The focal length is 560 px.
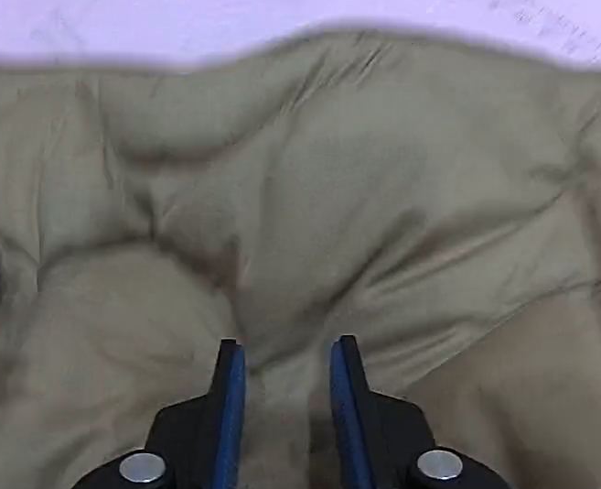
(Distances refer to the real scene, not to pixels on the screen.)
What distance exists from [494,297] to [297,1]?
0.907 feet

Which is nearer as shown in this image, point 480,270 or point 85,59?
point 480,270

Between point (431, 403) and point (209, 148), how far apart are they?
0.09 metres

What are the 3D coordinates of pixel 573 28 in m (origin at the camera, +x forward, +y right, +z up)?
(0.277, 0.155, 0.119)

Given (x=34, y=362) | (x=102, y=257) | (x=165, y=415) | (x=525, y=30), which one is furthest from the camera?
(x=525, y=30)

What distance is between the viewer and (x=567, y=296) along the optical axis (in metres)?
0.12

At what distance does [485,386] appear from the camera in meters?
0.11

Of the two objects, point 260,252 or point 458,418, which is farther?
point 260,252

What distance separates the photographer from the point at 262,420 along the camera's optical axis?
0.13 m

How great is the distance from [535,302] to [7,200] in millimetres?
155

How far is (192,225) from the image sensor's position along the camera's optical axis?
143mm

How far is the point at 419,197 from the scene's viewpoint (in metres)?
0.13

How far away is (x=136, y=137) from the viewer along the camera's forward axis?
159mm

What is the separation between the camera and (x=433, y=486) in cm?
7.2

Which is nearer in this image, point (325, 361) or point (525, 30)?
point (325, 361)

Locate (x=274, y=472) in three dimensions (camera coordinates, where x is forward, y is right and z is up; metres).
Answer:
(0.116, -0.005, -0.049)

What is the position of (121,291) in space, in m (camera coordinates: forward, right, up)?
(0.138, -0.045, -0.012)

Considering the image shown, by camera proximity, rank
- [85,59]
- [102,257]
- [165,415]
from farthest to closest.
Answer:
[85,59]
[102,257]
[165,415]

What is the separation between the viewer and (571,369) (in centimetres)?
10.6

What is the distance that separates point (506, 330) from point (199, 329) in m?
0.07

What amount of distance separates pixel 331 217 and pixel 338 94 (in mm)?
36

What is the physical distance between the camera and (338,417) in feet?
0.31

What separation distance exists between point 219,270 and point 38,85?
108mm
